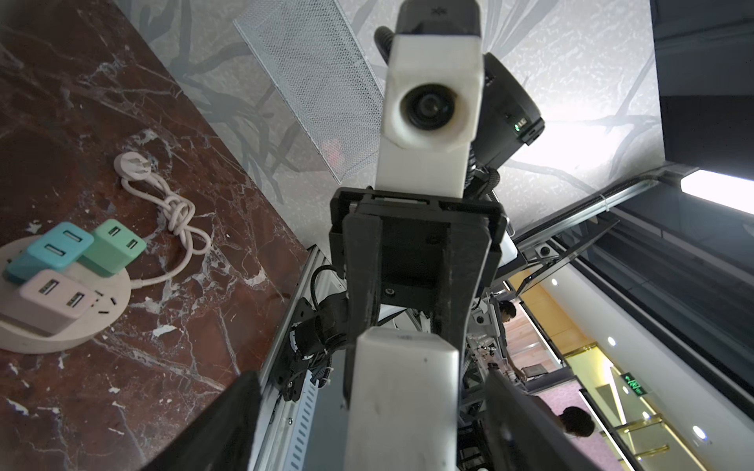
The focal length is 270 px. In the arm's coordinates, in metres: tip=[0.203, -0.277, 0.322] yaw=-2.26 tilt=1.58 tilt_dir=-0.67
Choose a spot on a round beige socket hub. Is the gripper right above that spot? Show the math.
Round beige socket hub: pixel (61, 334)
Where the gripper would land: below the picture
Gap right in the picture ≈ -0.076 m
Gap up in the picture ≈ 0.116 m
Picture right, in the arm's axes = (cos(yaw), sin(yaw)) = (cos(-2.26), sin(-2.26)) = (-0.636, -0.772)
Picture up, in the arm's axes = (-sin(yaw), cos(yaw)) = (0.772, -0.636)
Move = gap right * picture right + gap up * picture up = -0.076 * (-0.636, -0.772) + 0.116 * (0.772, -0.636) = (0.138, -0.015) m
Target = tip + move = (0.203, -0.277) + (0.138, -0.015) = (0.341, -0.292) m
Distance to move = sqrt(0.138^2 + (-0.015)^2) = 0.139 m
Lined up (within 0.02 m)? 0.139 >= 0.02, so no
